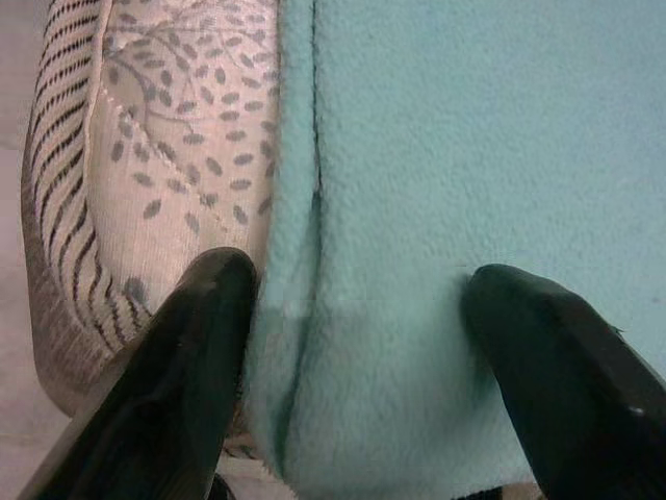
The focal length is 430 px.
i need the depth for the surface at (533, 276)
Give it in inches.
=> 3.3 in
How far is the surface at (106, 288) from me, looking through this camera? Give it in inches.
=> 3.7 in
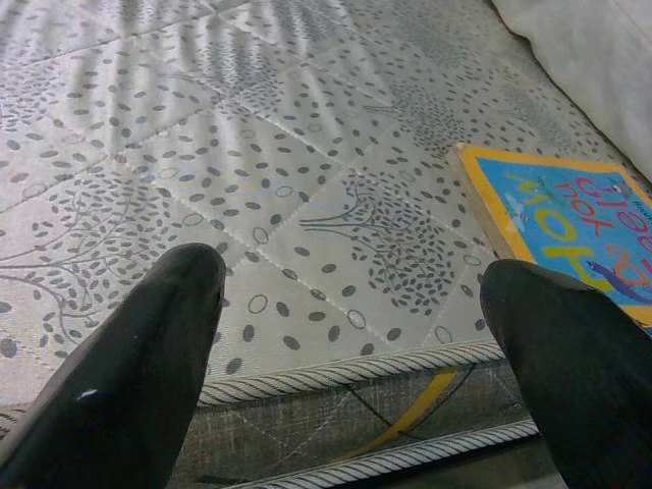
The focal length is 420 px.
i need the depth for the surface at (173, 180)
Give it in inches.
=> 9.4 in
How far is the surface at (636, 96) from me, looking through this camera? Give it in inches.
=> 15.5 in
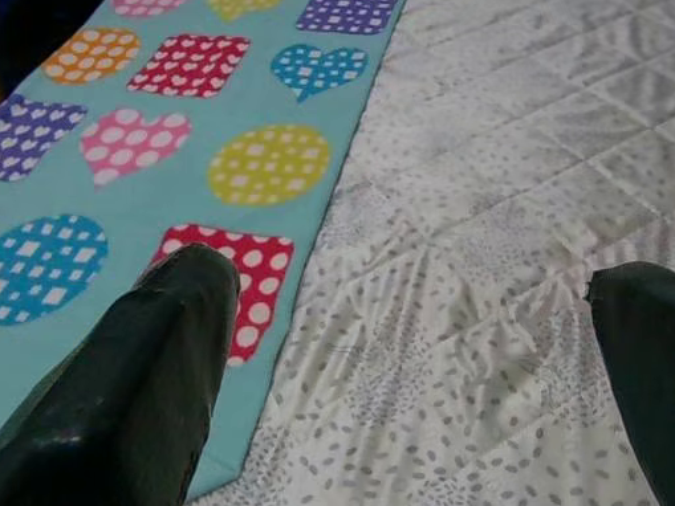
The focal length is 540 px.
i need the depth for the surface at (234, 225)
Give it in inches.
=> 21.0 in
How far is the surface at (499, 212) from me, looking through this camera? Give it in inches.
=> 20.1 in
